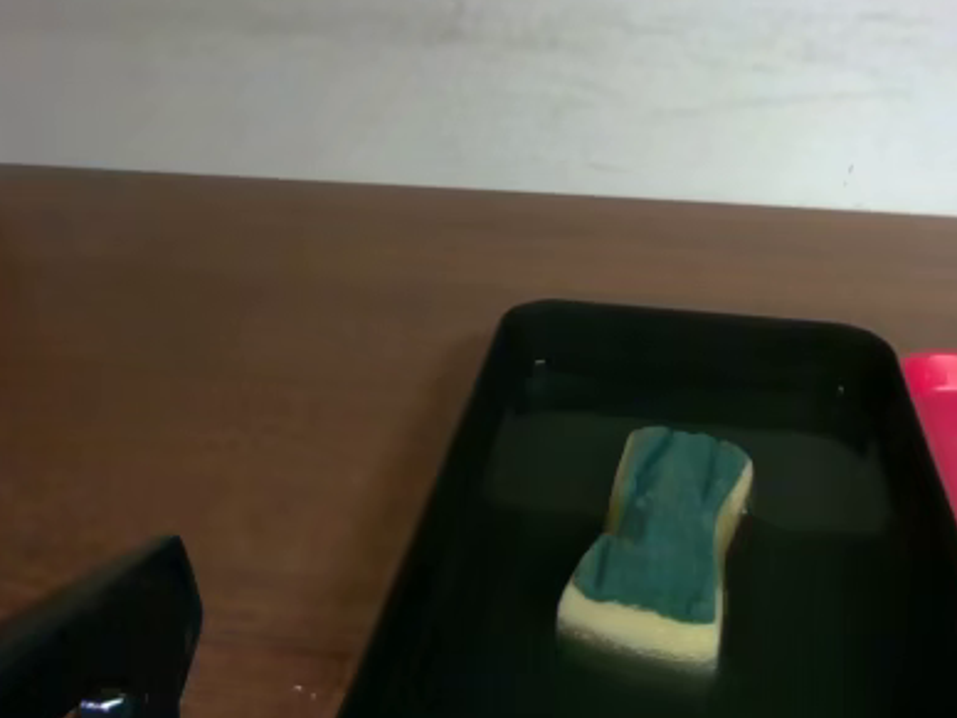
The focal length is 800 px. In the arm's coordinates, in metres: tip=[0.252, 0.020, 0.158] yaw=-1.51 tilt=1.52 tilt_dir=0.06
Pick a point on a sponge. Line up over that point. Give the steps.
Sponge: pixel (640, 608)
Where the gripper would land: below the image
Offset right in the image ~ 0.021 m
Offset up in the image ~ 0.109 m
Image right, in the arm's axes = (cos(yaw), sin(yaw)) = (cos(-1.51), sin(-1.51)) = (0.061, -0.998)
Image up, in the arm's axes = (-sin(yaw), cos(yaw)) = (0.998, 0.061)
Move = offset right * image right + offset up * image up = 0.021 * (0.061, -0.998) + 0.109 * (0.998, 0.061) = (0.110, -0.014) m
New position = tip + move = (0.252, 0.020) + (0.110, -0.014) = (0.362, 0.006) m
Distance to move = sqrt(0.110**2 + (-0.014)**2) = 0.111 m
Lined up already (within 0.02 m)? 0.111 >= 0.02, so no
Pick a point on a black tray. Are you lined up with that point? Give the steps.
Black tray: pixel (849, 650)
Where the gripper would land: below the image
Offset right in the image ~ 0.095 m
Offset up in the image ~ 0.113 m
Image right, in the arm's axes = (cos(yaw), sin(yaw)) = (cos(-1.51), sin(-1.51)) = (0.061, -0.998)
Image up, in the arm's axes = (-sin(yaw), cos(yaw)) = (0.998, 0.061)
Move = offset right * image right + offset up * image up = 0.095 * (0.061, -0.998) + 0.113 * (0.998, 0.061) = (0.119, -0.088) m
New position = tip + move = (0.252, 0.020) + (0.119, -0.088) = (0.371, -0.068) m
Distance to move = sqrt(0.119**2 + (-0.088)**2) = 0.148 m
Lined up (within 0.02 m)? 0.148 >= 0.02, so no
